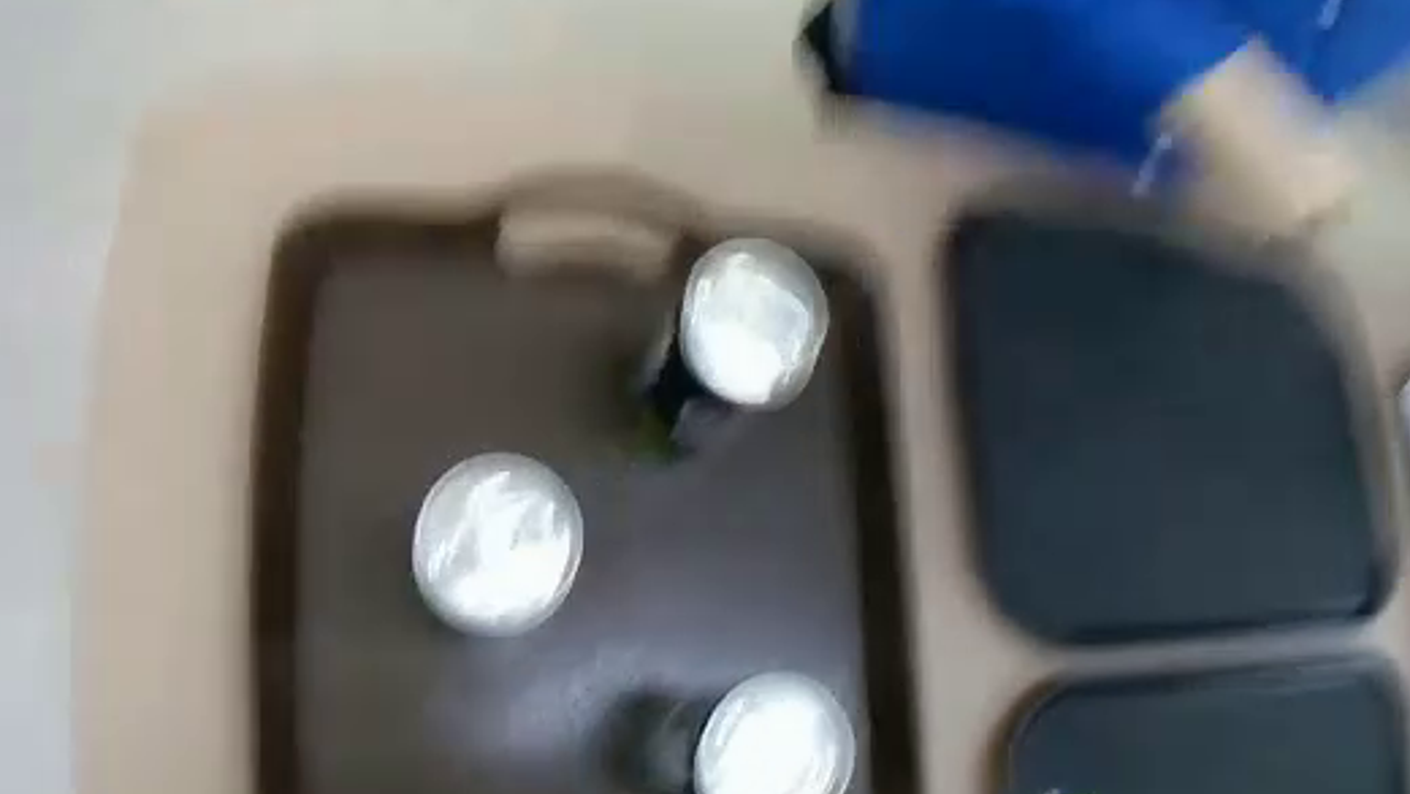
| the can at (x=500, y=521) to the brown tray at (x=435, y=340) straight line (mm) | 159 |
| the can at (x=500, y=521) width across (mm) | 53 |
| the brown tray/the can at (x=500, y=521) farther from lens | brown tray |
